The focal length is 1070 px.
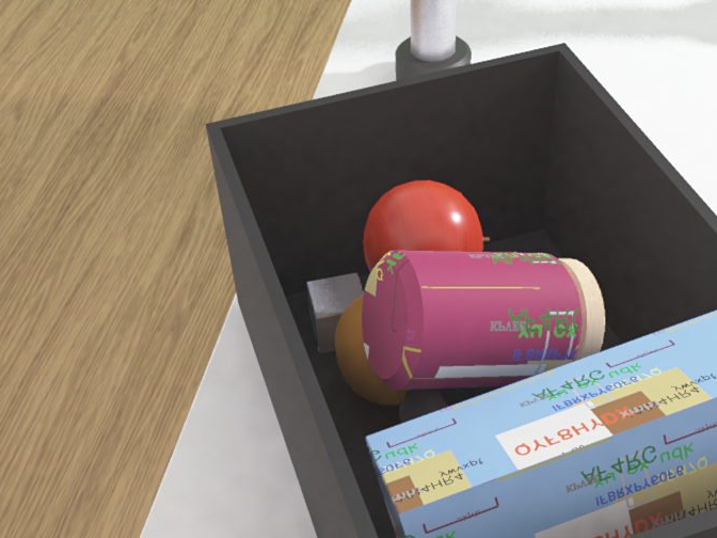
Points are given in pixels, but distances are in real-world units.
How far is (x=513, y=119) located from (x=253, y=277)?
24.6 cm

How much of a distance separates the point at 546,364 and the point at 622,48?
561mm

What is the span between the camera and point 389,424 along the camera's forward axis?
0.73 metres

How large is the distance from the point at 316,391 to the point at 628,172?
0.28m

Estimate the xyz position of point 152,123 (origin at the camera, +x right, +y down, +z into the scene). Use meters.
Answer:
(-0.455, -0.321, 2.358)

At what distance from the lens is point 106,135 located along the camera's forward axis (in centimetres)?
233.5

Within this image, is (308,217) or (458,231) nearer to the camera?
(458,231)

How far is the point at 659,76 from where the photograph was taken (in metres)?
1.02

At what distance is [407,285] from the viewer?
55.9 cm

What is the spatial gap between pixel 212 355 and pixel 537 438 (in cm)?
34.6

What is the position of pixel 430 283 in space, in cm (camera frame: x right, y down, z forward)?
(3.8, 0.8, 55.8)

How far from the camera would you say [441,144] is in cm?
77.3

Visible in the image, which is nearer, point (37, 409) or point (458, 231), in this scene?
point (458, 231)

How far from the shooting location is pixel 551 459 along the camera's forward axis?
19.06 inches

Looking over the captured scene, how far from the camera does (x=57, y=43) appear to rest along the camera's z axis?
2621 millimetres

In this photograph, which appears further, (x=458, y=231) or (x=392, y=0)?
(x=392, y=0)

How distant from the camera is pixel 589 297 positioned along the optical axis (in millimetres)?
594

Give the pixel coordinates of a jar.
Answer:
(477, 317)

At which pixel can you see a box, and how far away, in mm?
[609, 440], 487 mm
